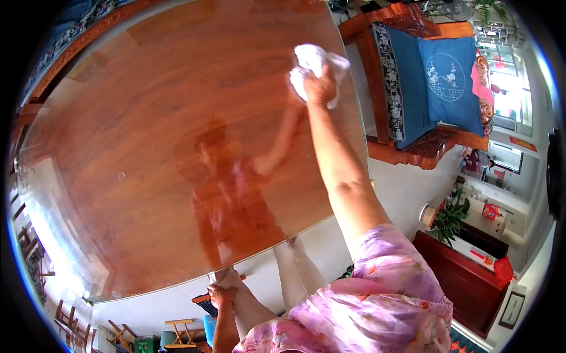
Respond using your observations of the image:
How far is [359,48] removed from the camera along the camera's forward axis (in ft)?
2.555

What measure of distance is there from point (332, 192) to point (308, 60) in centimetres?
34.2

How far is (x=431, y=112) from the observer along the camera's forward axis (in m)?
0.915

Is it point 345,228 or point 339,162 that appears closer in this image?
point 345,228

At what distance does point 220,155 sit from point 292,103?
25.0 centimetres

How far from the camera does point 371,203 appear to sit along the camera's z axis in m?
0.264

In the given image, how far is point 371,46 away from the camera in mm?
694

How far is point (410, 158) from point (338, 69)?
2.428ft

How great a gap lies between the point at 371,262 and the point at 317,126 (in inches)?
11.51

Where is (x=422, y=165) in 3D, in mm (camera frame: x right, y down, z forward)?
(729, -49, 763)

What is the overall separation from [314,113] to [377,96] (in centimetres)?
71.1

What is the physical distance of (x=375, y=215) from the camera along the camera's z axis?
0.818ft

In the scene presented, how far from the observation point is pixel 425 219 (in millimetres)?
2205

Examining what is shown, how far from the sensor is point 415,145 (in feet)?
2.988

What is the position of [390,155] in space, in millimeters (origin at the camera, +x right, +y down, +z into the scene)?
(640, -115, 970)

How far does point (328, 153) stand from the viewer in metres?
0.349

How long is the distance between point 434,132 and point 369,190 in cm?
126.5

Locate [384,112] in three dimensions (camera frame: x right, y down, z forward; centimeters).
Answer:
(54.9, -34.6, 86.2)

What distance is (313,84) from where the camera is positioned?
39.3cm
